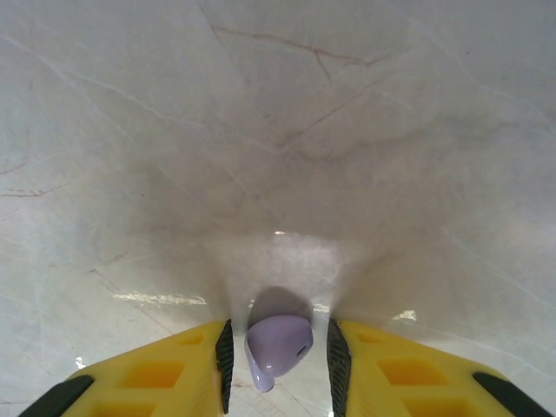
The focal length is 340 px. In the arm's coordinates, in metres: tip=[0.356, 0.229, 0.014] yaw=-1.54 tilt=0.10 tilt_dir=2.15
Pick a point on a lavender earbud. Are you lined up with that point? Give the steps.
Lavender earbud: at (280, 343)
Spot straight below the gripper: (279, 338)
Gap right in the image ≈ 0.001 m
Gap up in the image ≈ 0.004 m
Image right, in the arm's axes = (cos(yaw), sin(yaw)) = (cos(-1.54), sin(-1.54)) = (0.031, -1.000)
Image up, in the arm's axes = (-sin(yaw), cos(yaw)) = (1.000, 0.031)
Move = gap right × image right + gap up × image up = 0.001 × (0.031, -1.000) + 0.004 × (1.000, 0.031) = (0.004, -0.001) m
Goal = tip + move = (0.356, 0.229) + (0.004, -0.001) = (0.360, 0.228) m
Length of the move = √(0.004² + (-0.001)²) = 0.004 m
Lined up (within 0.02 m)? 0.004 < 0.02, so yes
